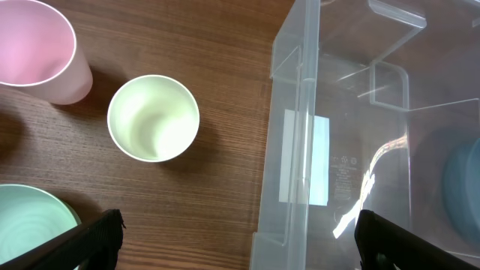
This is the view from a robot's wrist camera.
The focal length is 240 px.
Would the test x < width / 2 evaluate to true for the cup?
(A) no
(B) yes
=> B
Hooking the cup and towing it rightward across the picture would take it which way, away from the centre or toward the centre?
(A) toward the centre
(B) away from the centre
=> A
